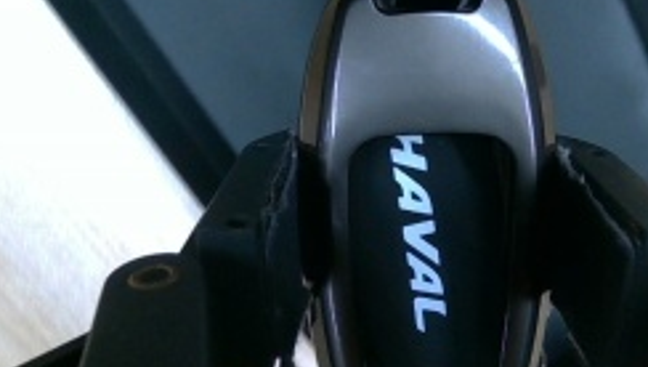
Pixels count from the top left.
Query: Work out how far the point at column 333, row 323 is from the camera's viewpoint. Answer in centimetres. Format: JSON
Result: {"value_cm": 9.4}
Query: Between the point at column 444, row 190 and the point at column 86, row 328, what's closest to the camera? Format: JSON
Result: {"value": "point at column 444, row 190"}
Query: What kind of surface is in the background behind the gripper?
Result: A dark grey surface beside a pale, bright one
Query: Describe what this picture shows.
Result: A silver and black key fob with HAVAL written on it is between the two black fingers of a gripper, above a dark grey surface.
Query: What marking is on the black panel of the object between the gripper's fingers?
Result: The word HAVAL in white letters
Query: What's the z-distance of the car key at pixel column 418, row 227 from the camera in centimetres? Format: JSON
Result: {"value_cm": 8.9}
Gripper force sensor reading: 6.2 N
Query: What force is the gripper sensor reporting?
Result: 6.2 N
